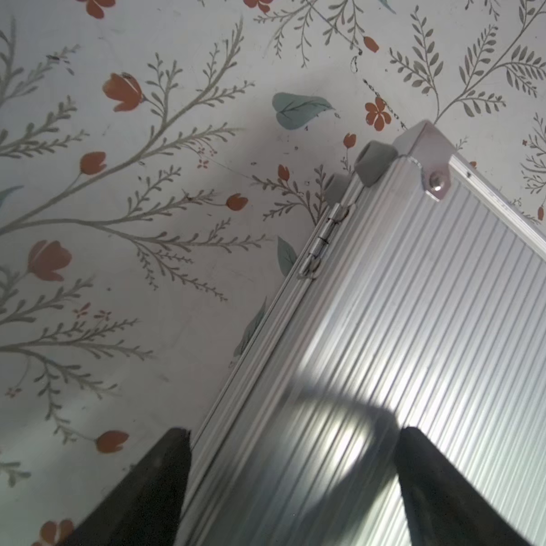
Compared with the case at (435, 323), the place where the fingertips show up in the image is lower.
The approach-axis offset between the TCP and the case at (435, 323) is 2cm.
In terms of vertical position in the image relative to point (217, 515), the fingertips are further up.
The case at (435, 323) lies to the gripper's right.
